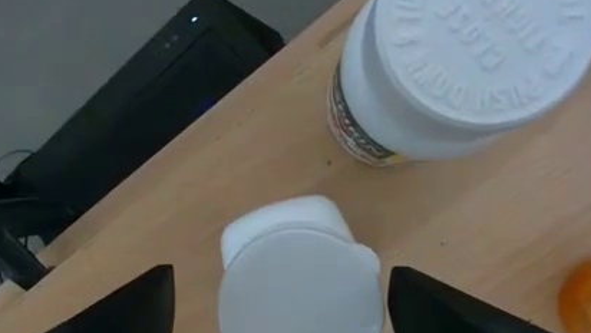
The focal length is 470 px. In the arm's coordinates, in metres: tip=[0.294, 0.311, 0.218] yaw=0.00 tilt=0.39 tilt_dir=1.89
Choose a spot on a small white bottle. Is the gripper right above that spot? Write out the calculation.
Small white bottle: pixel (299, 300)
Spot straight below the gripper: (291, 292)
Offset right in the picture ≈ 0.002 m
Offset up in the picture ≈ -0.001 m
Picture right, in the arm's axes = (cos(yaw), sin(yaw)) = (cos(0.00), sin(0.00)) = (1.000, 0.000)
Picture up, in the arm's axes = (-sin(yaw), cos(yaw)) = (0.000, 1.000)
Move = offset right × picture right + offset up × picture up = 0.002 × (1.000, 0.000) + (-0.001) × (0.000, 1.000) = (0.002, -0.001) m
New position = tip + move = (0.294, 0.311) + (0.002, -0.001) = (0.296, 0.310) m
Distance to move = √(0.002² + (-0.001)²) = 0.002 m
Lined up (within 0.02 m)? 0.002 < 0.02, so yes
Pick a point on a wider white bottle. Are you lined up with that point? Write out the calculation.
Wider white bottle: pixel (468, 42)
Spot straight below the gripper: (291, 292)
Offset right in the picture ≈ 0.036 m
Offset up in the picture ≈ 0.052 m
Picture right, in the arm's axes = (cos(yaw), sin(yaw)) = (cos(0.00), sin(0.00)) = (1.000, 0.000)
Picture up, in the arm's axes = (-sin(yaw), cos(yaw)) = (0.000, 1.000)
Move = offset right × picture right + offset up × picture up = 0.036 × (1.000, 0.000) + 0.052 × (0.000, 1.000) = (0.036, 0.052) m
New position = tip + move = (0.294, 0.311) + (0.036, 0.052) = (0.330, 0.363) m
Distance to move = √(0.036² + 0.052²) = 0.063 m
Lined up (within 0.02 m)? 0.063 ≥ 0.02, so no
